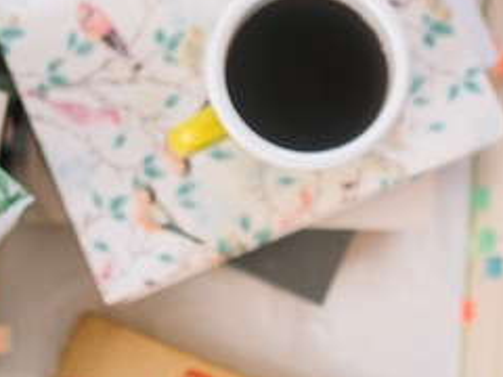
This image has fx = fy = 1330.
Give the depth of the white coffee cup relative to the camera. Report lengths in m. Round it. 0.58 m
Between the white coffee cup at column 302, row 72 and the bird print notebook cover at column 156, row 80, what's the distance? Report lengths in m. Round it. 0.07 m
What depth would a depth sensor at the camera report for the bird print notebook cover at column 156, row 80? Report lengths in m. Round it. 0.61 m
